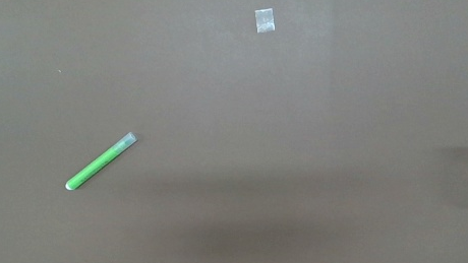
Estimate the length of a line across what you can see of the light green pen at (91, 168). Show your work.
Physical size ≈ 13.4 cm
Edge pixels: (67, 188), (134, 135)
Size in the image = √((134 − 67)² + (188 − 135)²) = 85 px
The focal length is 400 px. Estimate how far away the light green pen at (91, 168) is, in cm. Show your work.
Distance from the camera = focal length × physical size / size in the image = 400 × 13.4 / 85 = 63.1 cm
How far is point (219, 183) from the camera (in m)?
0.591
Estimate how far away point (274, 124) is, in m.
0.570
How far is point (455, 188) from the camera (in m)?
0.574
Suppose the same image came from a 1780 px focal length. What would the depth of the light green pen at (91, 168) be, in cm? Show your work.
Distance from the camera = focal length × physical size / size in the image = 1780 × 13.4 / 85 = 280.6 cm
